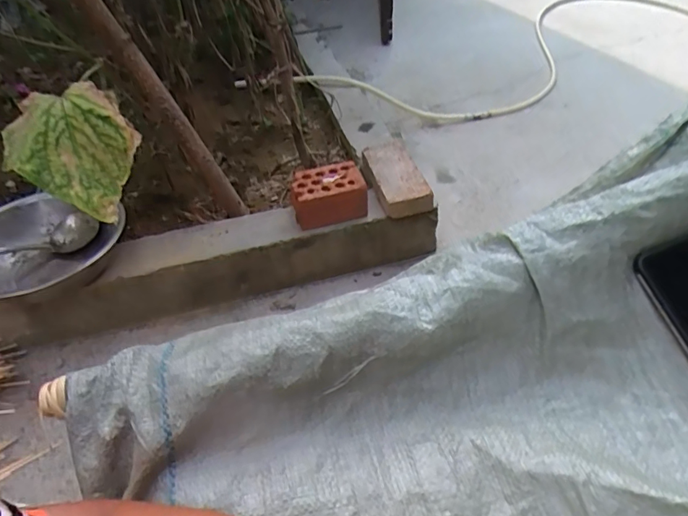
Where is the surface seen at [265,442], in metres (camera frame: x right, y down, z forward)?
(-0.061, 0.145, 0.367)

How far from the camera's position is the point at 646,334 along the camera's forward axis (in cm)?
40.3

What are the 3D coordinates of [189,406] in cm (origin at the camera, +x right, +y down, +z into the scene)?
(-11.1, 10.7, 33.7)

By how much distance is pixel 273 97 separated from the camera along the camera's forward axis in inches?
52.17

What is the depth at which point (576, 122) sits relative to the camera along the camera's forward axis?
5.134ft

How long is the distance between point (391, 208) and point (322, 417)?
2.237 feet

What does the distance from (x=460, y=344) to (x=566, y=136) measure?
1370mm

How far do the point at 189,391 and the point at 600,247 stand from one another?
13.78 inches

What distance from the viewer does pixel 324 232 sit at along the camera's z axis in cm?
99.6

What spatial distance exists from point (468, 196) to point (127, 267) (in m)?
0.88

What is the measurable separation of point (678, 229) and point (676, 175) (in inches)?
1.83

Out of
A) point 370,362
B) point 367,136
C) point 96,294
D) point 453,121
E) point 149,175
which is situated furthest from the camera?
point 453,121

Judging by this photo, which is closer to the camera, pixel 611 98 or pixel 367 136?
pixel 367 136

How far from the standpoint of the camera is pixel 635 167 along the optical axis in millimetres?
453

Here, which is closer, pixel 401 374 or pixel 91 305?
pixel 401 374

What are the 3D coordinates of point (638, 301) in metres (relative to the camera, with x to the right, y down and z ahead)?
(0.256, 0.038, 0.407)

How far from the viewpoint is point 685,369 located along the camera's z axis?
0.39 meters

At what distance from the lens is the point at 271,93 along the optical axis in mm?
1309

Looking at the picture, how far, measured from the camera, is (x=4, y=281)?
898 mm

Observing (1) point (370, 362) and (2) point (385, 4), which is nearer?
(1) point (370, 362)

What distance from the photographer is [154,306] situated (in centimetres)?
101.6

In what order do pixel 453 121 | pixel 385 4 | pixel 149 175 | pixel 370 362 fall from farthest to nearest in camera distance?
1. pixel 385 4
2. pixel 453 121
3. pixel 149 175
4. pixel 370 362

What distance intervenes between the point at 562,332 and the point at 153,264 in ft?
2.64
